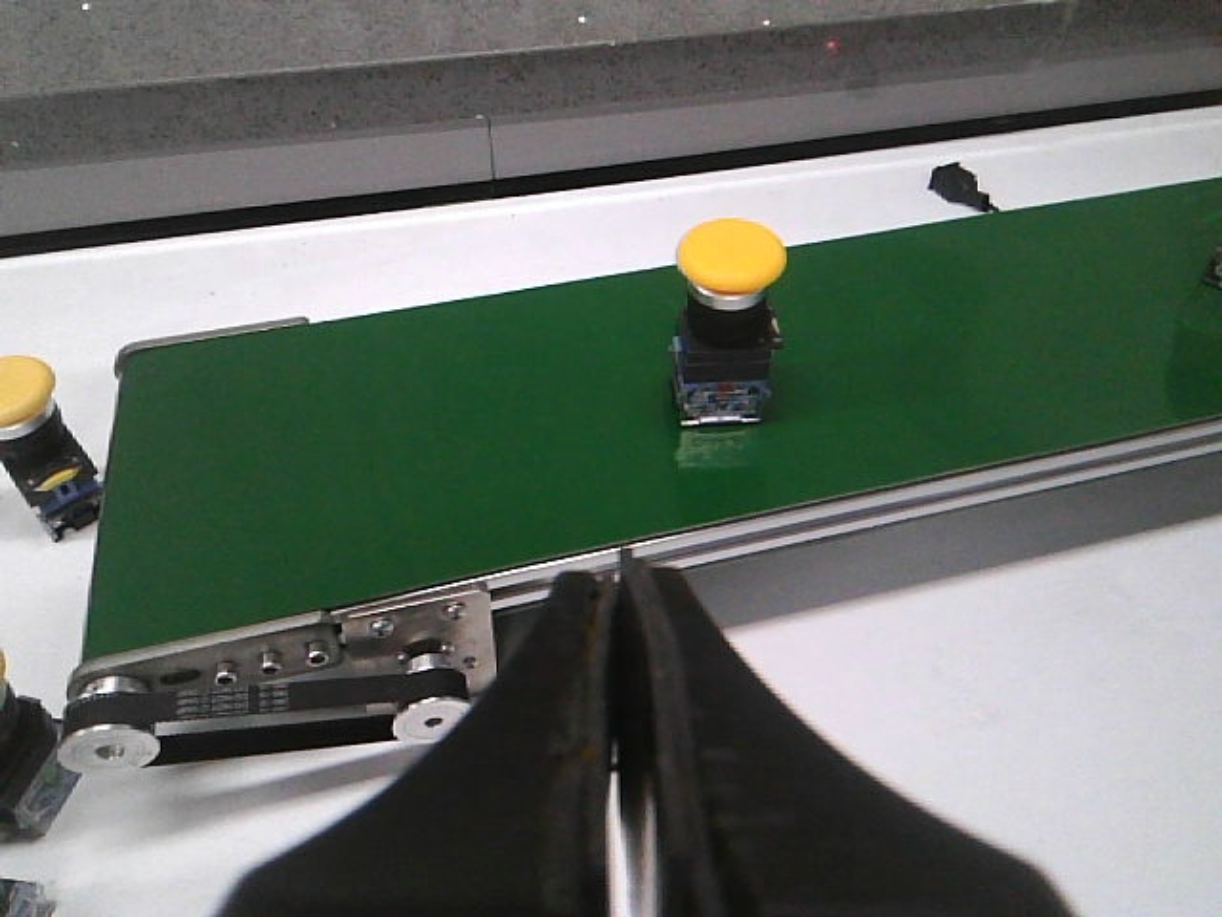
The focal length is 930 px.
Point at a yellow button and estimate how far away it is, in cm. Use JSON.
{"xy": [732, 256], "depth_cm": 31.4}
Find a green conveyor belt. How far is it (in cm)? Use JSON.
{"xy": [298, 469], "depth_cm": 34.9}
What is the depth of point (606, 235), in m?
0.57
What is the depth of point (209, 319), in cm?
50.9
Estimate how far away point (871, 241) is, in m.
0.45
